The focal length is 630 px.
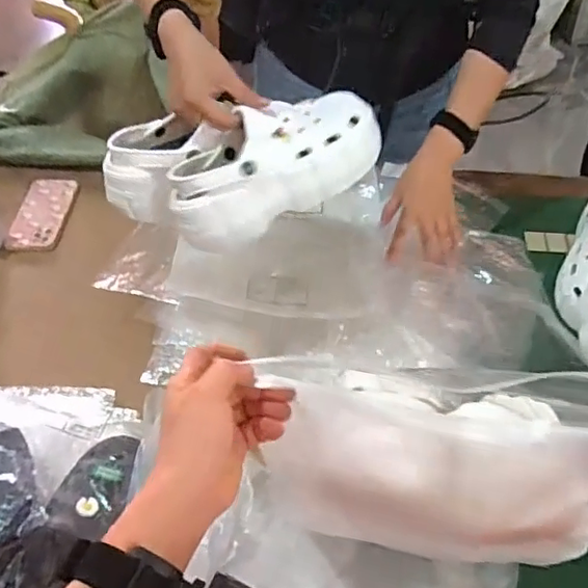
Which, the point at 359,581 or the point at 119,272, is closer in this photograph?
the point at 359,581

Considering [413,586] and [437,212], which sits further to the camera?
[437,212]

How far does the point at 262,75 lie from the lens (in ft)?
3.45

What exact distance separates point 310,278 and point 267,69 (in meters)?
0.41

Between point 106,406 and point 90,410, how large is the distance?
0.75 inches

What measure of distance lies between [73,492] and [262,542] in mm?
203

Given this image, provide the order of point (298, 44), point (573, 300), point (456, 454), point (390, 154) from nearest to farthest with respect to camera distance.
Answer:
1. point (456, 454)
2. point (573, 300)
3. point (298, 44)
4. point (390, 154)

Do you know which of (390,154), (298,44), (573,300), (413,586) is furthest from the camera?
(390,154)

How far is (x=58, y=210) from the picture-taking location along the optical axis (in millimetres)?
1035

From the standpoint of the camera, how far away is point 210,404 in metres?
0.38

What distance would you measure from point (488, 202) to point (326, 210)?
0.947ft

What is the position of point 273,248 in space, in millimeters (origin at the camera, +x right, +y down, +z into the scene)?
(-29, -65, 905)

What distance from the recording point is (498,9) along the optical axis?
852 mm

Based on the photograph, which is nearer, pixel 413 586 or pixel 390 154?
pixel 413 586

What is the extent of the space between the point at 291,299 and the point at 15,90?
29.13 inches

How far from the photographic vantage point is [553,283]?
35.26 inches

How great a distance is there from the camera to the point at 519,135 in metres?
2.27

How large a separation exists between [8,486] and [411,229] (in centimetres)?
58.6

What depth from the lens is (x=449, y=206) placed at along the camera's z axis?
890 mm

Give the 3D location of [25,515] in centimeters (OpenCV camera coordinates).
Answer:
(-24.6, 20.3, 57.4)

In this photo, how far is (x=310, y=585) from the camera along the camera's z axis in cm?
65.1

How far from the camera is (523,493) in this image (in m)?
0.42

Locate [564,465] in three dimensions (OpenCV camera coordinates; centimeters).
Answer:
(17.6, 11.2, 40.7)
